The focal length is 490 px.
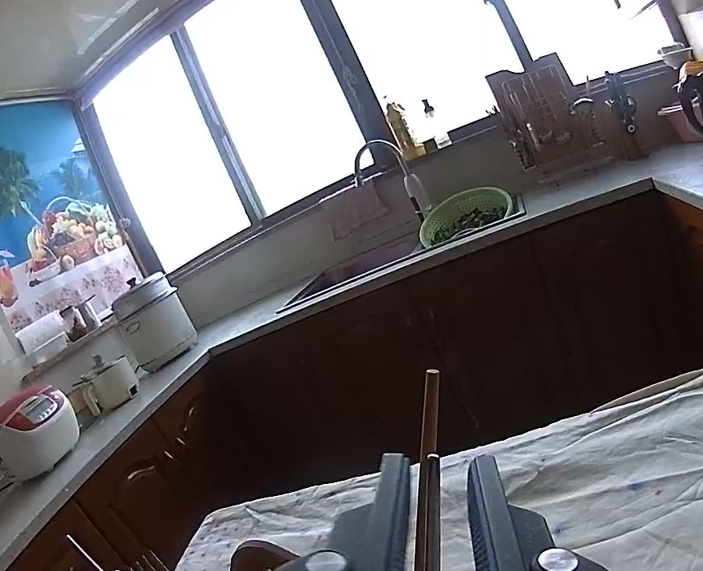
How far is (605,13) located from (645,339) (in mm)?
1290

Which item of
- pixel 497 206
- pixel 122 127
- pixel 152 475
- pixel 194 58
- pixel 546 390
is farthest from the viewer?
pixel 122 127

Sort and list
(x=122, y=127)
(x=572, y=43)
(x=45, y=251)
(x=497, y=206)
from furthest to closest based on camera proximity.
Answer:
(x=122, y=127), (x=45, y=251), (x=572, y=43), (x=497, y=206)

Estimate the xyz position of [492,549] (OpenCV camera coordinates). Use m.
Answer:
(0.024, 0.046, 0.075)

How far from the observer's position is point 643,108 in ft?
4.396

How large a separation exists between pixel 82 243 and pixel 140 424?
4.080ft

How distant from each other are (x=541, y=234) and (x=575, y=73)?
0.903m

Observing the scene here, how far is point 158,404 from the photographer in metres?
1.307

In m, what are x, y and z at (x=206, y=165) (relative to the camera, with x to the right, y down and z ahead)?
(-0.696, -0.572, 2.225)

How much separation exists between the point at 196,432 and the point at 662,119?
1785mm

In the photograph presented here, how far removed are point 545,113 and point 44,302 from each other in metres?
2.013

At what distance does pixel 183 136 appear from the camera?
2216mm

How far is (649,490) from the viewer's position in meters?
0.301

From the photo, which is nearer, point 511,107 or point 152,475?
point 152,475

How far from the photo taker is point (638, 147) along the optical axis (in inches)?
51.89

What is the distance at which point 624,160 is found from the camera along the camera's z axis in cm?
136.3

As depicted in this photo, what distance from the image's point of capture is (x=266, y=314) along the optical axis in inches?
64.85

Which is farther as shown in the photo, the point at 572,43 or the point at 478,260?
the point at 572,43

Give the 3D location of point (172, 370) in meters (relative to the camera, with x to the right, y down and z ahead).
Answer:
(-0.601, 0.265, 1.549)

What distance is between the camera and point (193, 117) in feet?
7.131

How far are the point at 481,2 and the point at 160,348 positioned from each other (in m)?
1.783

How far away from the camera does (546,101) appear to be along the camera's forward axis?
1.422 meters

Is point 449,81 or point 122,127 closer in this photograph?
point 449,81
